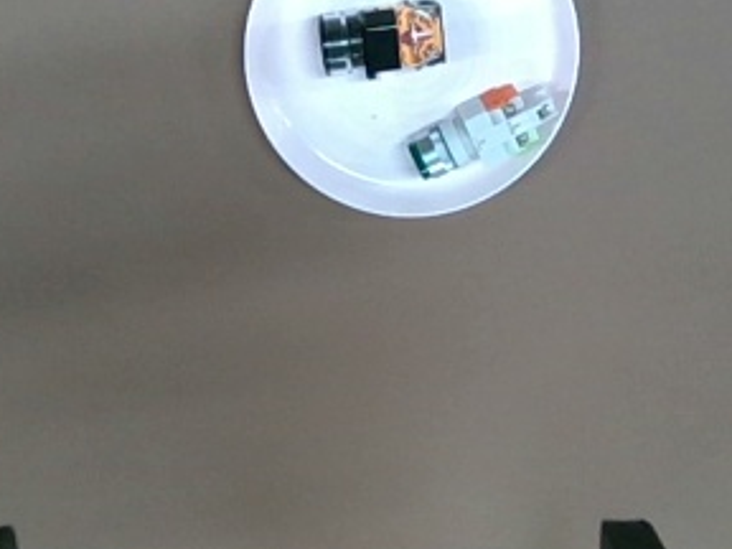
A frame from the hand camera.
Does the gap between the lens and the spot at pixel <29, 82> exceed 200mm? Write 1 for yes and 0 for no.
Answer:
1
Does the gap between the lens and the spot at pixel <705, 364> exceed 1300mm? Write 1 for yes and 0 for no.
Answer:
0
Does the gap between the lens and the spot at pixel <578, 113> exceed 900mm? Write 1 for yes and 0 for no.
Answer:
0
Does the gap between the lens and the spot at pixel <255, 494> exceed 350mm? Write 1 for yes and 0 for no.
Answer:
1
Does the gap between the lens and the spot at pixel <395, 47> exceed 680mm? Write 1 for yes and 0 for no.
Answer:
0
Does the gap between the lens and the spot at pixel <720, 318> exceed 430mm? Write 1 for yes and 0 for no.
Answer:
1
